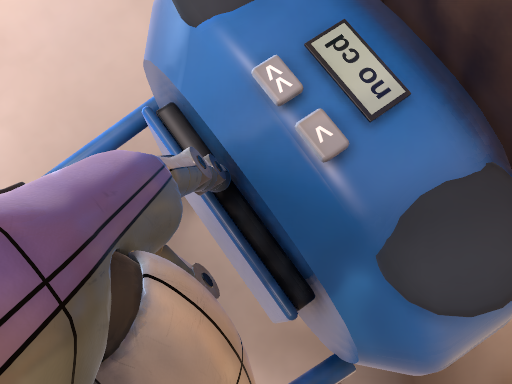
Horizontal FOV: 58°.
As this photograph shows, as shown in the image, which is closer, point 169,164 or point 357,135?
point 169,164

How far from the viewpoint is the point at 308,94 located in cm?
19.1

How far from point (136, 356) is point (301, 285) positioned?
0.151 m

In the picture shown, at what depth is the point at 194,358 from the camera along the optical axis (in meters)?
0.089

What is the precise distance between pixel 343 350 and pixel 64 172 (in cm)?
20.2

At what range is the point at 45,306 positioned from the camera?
2.57 inches

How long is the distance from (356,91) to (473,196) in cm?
6.3

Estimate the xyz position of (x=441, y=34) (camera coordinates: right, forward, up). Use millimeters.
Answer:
(88, 218, 75)

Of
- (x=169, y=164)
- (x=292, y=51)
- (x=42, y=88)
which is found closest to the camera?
(x=169, y=164)

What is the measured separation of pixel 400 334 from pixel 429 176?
0.230ft

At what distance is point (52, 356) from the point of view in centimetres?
6.3

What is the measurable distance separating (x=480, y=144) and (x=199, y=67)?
0.128m

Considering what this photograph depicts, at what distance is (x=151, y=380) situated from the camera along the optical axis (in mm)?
85

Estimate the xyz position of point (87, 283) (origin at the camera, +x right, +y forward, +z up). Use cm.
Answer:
(-2.7, 7.4, -1.5)

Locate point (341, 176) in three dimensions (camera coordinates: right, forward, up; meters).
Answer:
(0.034, 0.184, 0.006)

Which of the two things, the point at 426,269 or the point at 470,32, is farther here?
the point at 470,32

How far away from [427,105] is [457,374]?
0.544 m

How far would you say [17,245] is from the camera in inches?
2.68

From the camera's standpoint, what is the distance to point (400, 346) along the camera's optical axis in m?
0.207

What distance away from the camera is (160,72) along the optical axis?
239 mm

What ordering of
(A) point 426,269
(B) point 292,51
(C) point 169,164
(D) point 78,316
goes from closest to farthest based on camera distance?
(D) point 78,316
(C) point 169,164
(A) point 426,269
(B) point 292,51

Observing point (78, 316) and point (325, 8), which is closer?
point (78, 316)

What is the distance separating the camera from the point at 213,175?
0.657ft
